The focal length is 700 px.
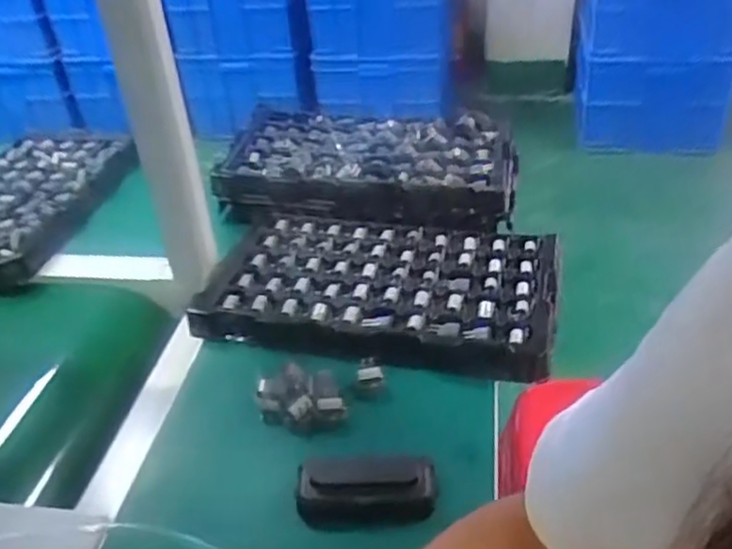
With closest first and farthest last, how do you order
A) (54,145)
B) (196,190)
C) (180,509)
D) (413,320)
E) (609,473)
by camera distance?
(609,473) → (180,509) → (413,320) → (196,190) → (54,145)

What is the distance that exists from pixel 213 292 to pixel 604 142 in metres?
1.94

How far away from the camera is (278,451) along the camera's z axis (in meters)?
0.59

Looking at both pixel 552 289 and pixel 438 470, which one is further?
pixel 552 289

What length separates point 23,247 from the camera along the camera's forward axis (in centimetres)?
84.9

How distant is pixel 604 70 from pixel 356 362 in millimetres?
2025

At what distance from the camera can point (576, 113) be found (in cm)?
274.0

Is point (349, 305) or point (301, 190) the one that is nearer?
point (349, 305)

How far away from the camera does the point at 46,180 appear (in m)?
0.99

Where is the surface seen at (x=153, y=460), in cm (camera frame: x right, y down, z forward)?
(-17.3, 15.1, 56.6)

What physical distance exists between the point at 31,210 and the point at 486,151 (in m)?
0.60

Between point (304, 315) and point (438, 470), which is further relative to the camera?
point (304, 315)

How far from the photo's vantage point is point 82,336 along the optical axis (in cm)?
88.3

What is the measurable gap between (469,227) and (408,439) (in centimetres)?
31.8

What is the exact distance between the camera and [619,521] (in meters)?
0.36

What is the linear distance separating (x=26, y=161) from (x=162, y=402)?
48.9 centimetres

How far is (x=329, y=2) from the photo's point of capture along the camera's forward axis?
2.45 m

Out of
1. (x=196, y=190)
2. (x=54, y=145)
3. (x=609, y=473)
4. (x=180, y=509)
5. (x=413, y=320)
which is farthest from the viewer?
(x=54, y=145)

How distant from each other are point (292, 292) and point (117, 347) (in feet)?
0.98

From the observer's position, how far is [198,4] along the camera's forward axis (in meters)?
2.31

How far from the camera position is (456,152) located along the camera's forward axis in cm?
89.8

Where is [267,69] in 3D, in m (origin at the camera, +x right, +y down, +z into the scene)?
(-0.365, -0.763, 2.582)

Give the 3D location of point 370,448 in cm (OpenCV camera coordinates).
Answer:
(0.4, 14.6, 58.0)
